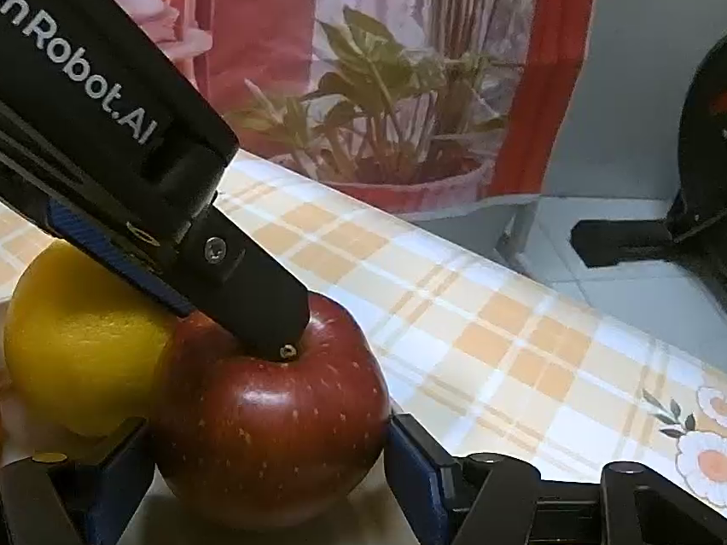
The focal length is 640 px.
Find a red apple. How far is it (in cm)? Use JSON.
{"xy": [253, 442], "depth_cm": 12.0}
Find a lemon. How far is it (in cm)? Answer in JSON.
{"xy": [83, 338], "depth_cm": 16.5}
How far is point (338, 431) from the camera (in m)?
0.124
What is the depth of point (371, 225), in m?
0.304
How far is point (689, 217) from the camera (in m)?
1.056
